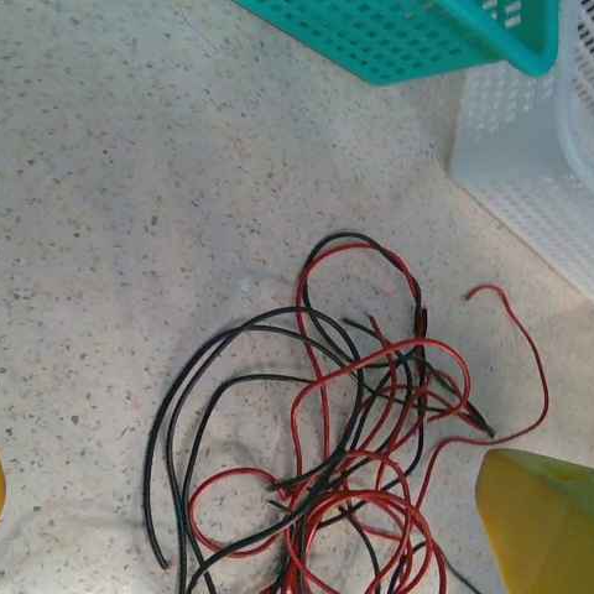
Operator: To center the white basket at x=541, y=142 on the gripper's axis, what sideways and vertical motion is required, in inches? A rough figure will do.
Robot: Go 7 in right and 1 in up.
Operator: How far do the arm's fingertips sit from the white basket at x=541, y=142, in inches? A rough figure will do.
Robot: approx 12 in
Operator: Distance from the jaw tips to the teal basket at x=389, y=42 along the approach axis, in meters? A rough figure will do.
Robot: Roughly 0.26 m ahead of the tips.
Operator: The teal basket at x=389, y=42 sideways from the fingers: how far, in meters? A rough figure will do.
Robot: It comes to 0.09 m right.
